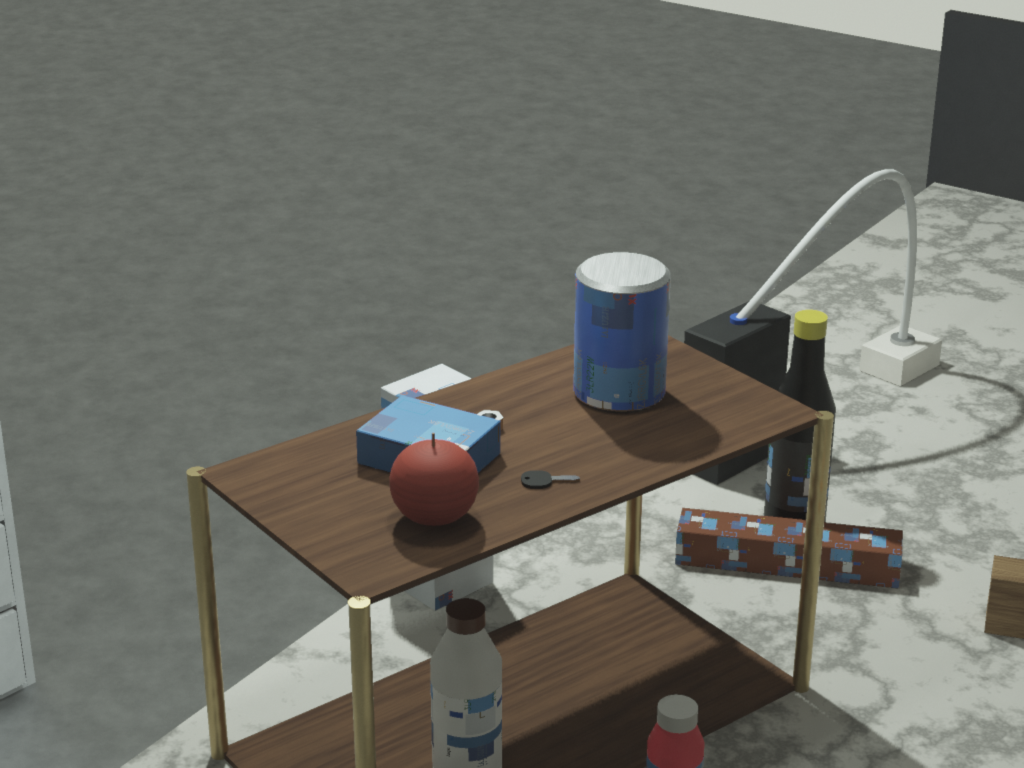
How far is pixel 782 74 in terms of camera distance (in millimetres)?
5742

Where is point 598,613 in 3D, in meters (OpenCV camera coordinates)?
(0.078, 0.207, 1.690)

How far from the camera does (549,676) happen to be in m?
1.604

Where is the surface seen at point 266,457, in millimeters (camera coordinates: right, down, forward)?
(-185, 56, 1418)

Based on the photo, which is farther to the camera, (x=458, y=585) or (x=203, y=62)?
(x=203, y=62)

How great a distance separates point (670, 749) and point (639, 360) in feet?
0.977

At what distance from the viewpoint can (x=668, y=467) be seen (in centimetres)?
140.6

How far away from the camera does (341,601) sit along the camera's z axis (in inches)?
123.88

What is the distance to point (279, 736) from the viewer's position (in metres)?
1.529

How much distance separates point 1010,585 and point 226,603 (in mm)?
1762

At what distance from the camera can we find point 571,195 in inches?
189.97

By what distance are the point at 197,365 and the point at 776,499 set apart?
2.343 meters

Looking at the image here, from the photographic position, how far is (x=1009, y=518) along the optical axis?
185.1 cm

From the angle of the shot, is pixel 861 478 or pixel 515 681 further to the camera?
pixel 861 478

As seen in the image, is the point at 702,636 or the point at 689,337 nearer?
the point at 702,636

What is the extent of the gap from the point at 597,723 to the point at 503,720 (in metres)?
0.078

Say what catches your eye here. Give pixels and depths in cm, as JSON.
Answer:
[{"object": "bottle", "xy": [676, 735], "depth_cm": 139.3}]

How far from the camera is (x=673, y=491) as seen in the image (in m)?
1.897
